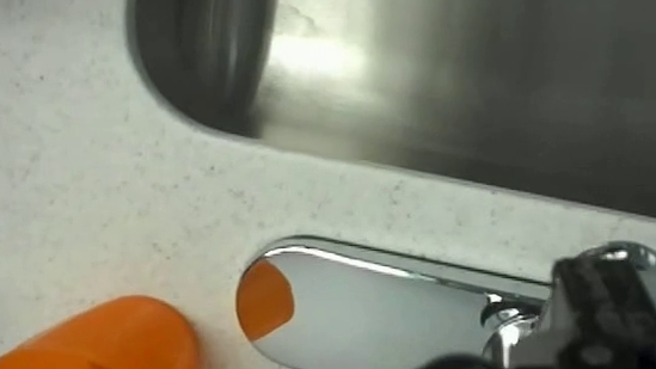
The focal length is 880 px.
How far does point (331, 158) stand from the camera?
0.36 m

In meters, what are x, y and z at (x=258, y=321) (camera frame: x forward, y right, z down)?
(0.379, -0.029, 0.059)

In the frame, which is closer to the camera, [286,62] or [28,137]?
[28,137]

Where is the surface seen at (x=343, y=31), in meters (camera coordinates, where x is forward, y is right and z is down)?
(0.496, 0.010, -0.086)

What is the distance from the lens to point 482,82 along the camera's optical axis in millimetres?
492

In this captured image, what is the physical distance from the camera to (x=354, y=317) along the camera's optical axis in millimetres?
372

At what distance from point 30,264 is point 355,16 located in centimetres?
21.6

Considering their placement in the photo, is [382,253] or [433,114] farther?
[433,114]

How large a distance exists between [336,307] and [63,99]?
140 millimetres

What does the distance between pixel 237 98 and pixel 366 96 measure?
0.07 metres

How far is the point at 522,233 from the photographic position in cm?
35.7

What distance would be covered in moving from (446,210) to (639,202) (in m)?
0.18

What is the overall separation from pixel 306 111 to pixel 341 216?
0.14 meters

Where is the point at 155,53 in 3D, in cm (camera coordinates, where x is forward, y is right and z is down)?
(38.9, -7.3, -5.6)

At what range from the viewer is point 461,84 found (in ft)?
1.62

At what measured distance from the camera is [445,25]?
489 millimetres

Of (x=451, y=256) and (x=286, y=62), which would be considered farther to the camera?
(x=286, y=62)

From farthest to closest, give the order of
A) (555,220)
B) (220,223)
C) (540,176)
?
(540,176) > (220,223) > (555,220)

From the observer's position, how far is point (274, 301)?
0.38 meters

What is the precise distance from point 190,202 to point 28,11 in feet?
0.32

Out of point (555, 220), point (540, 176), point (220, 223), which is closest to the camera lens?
point (555, 220)

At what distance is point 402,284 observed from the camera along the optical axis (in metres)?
0.36

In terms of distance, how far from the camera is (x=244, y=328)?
382 millimetres
